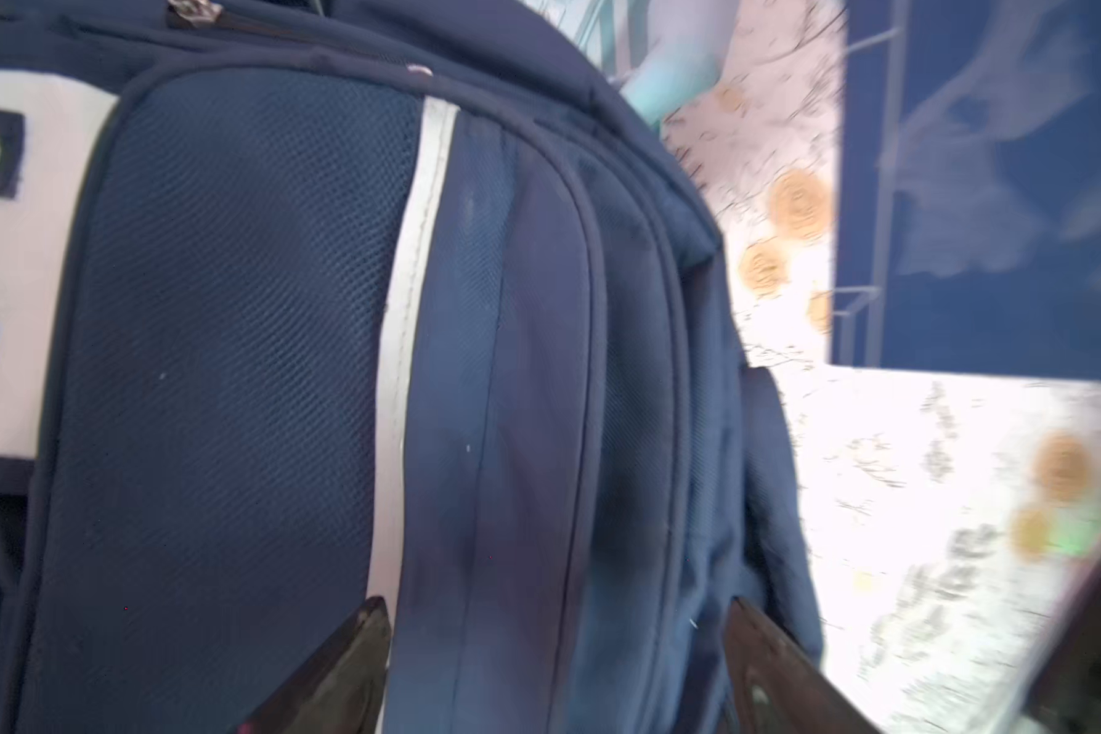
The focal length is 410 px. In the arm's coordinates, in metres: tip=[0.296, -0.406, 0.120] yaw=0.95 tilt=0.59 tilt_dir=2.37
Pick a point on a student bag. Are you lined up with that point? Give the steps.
Student bag: at (241, 314)
Going straight down, the gripper lands at: (550, 600)
Gap right in the image ≈ -0.087 m
Gap up in the image ≈ 0.072 m
Image right, in the arm's axes = (cos(yaw), sin(yaw)) = (cos(0.95), sin(0.95)) = (0.582, 0.813)
Image up, in the arm's axes = (-sin(yaw), cos(yaw)) = (-0.813, 0.582)
Move = gap right * image right + gap up * image up = -0.087 * (0.582, 0.813) + 0.072 * (-0.813, 0.582) = (-0.109, -0.029) m
Goal = tip + move = (0.296, -0.406) + (-0.109, -0.029) = (0.187, -0.435) m
Distance to move = sqrt((-0.109)^2 + (-0.029)^2) = 0.113 m
Lined up (within 0.02 m)? 0.113 >= 0.02, so no
